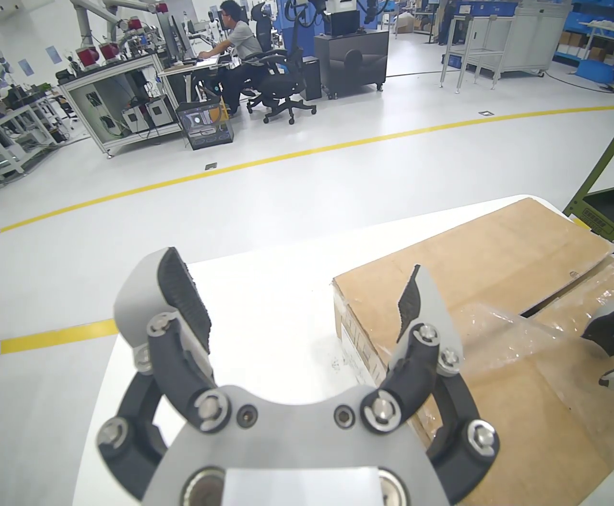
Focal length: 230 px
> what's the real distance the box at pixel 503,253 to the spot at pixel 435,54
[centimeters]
617.1 cm
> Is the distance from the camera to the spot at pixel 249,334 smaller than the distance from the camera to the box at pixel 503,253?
No
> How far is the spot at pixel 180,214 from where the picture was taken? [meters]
1.753 m
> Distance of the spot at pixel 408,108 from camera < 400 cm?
Yes
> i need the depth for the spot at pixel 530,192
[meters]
1.466 m
